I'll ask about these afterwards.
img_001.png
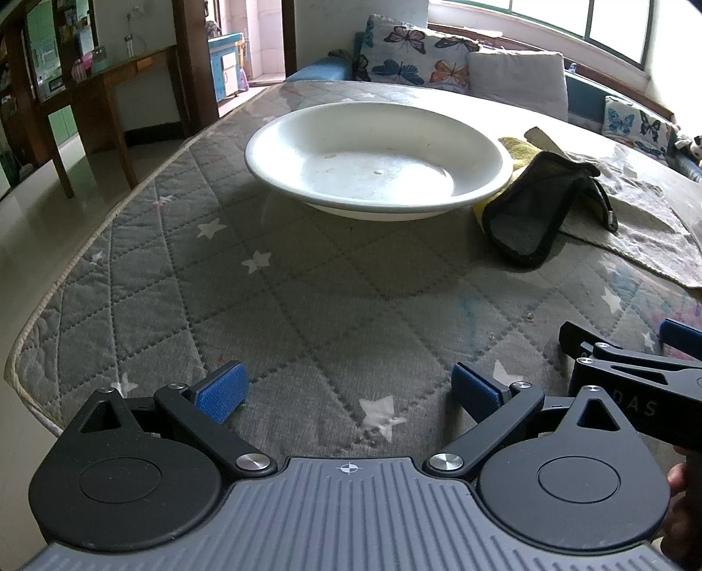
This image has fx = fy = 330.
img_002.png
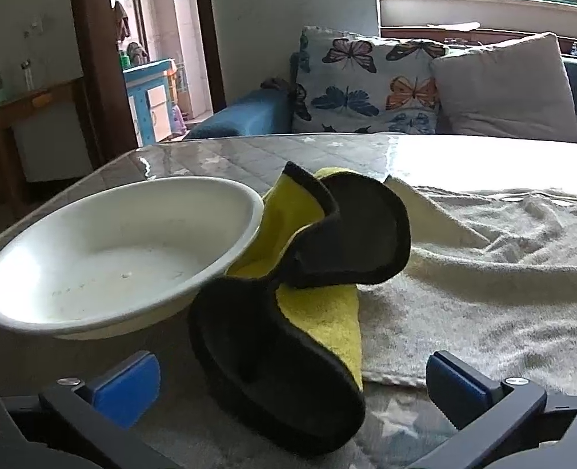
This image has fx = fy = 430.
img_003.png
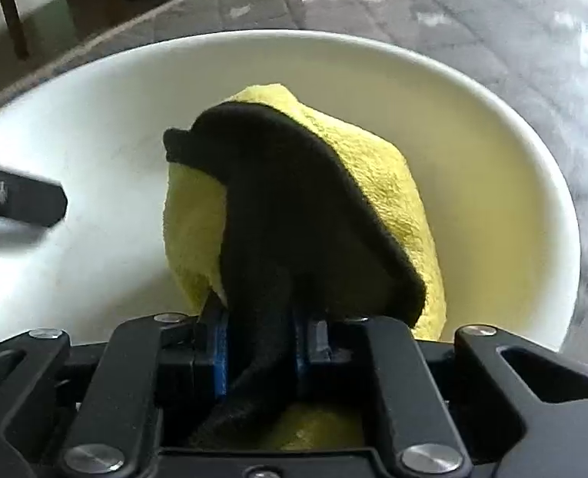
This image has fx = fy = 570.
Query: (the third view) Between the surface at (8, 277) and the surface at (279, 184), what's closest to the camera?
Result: surface at (279, 184)
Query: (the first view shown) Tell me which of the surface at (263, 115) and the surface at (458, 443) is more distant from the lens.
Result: surface at (263, 115)
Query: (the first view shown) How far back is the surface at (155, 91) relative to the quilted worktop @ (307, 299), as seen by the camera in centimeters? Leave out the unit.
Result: 156.7
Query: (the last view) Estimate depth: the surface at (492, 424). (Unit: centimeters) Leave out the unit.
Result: 7.3
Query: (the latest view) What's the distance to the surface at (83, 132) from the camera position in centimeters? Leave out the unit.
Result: 23.3
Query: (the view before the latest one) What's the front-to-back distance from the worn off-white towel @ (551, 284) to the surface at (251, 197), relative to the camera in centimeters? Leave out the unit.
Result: 7.5
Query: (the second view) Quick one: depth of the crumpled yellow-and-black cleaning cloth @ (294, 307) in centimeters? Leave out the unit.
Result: 21.8
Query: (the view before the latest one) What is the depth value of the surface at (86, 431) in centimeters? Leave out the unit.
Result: 6.5
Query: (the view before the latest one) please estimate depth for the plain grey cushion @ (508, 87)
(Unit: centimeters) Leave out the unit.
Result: 142.7
